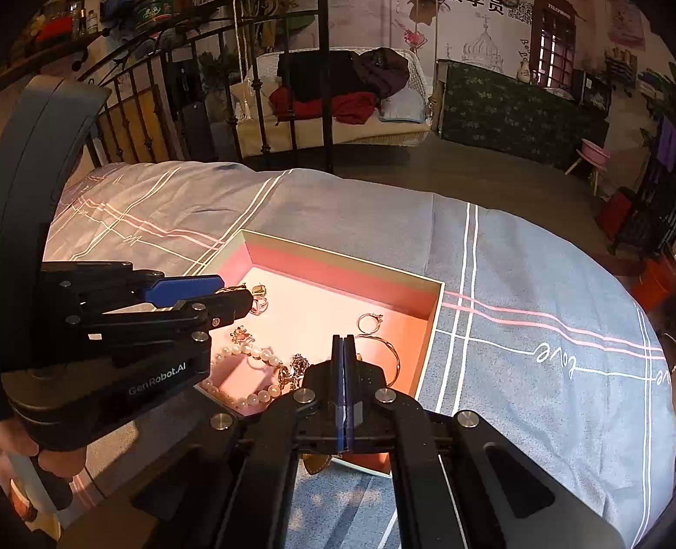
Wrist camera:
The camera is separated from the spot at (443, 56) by 167.2 cm.
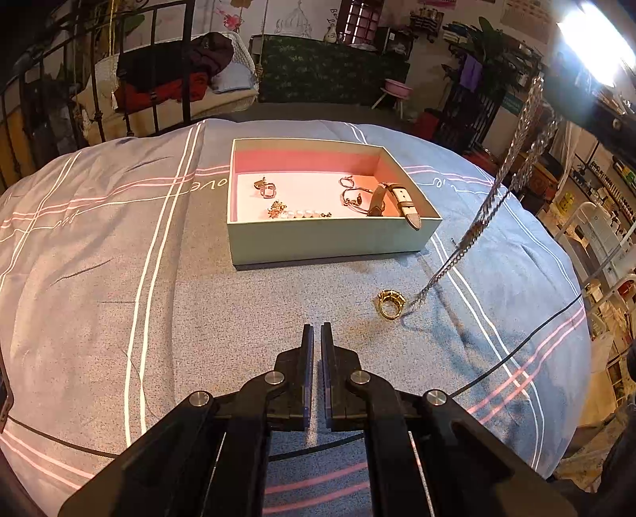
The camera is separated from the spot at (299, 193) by 27.6 cm.
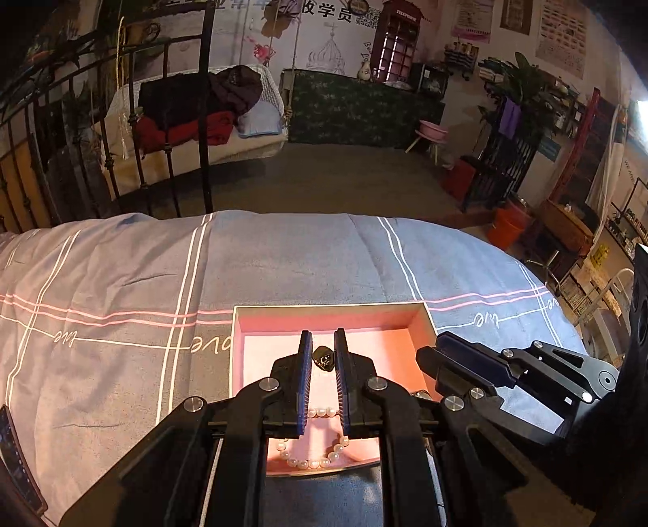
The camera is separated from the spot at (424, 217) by 154.1 cm.
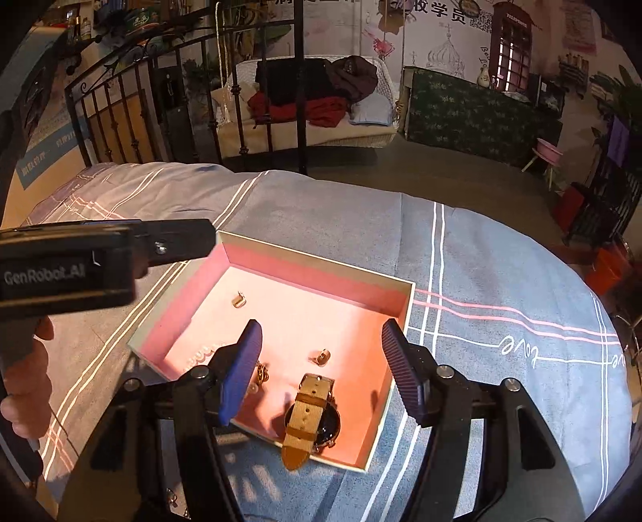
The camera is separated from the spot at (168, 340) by 19.5 cm.
